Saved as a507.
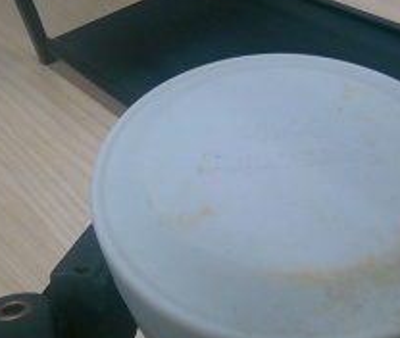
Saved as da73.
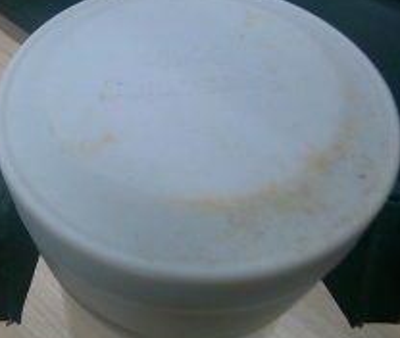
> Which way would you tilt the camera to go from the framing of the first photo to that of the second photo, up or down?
Down.
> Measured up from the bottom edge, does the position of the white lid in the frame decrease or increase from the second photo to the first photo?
Decrease.
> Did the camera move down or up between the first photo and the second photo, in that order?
Down.
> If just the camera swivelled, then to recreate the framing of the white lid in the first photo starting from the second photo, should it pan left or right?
Left.
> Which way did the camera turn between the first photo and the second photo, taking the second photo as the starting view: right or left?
Left.
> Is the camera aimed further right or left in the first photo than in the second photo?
Left.
